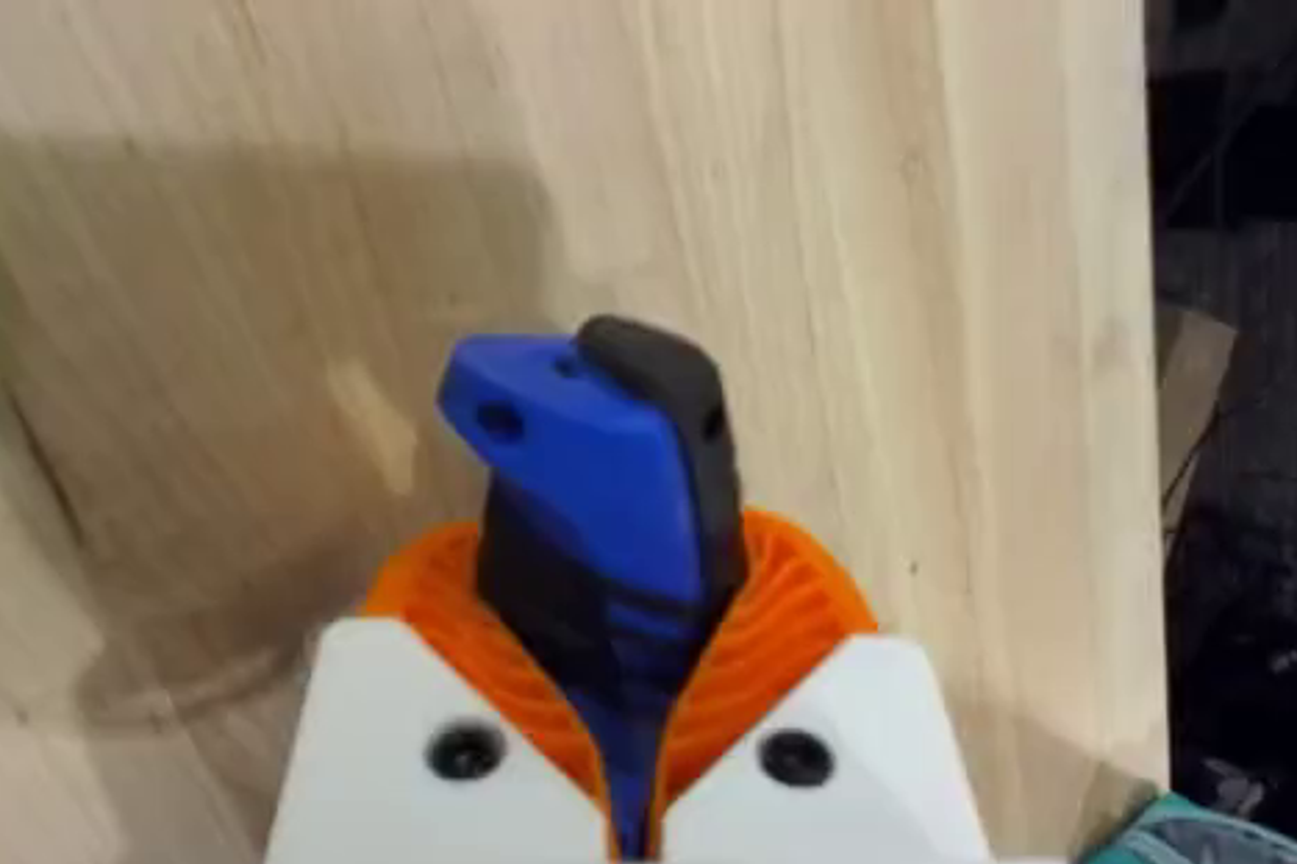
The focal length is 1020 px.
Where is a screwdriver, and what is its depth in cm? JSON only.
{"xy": [587, 457], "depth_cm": 15.6}
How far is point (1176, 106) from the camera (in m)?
1.181
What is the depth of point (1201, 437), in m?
2.219
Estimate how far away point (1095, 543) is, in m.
0.351
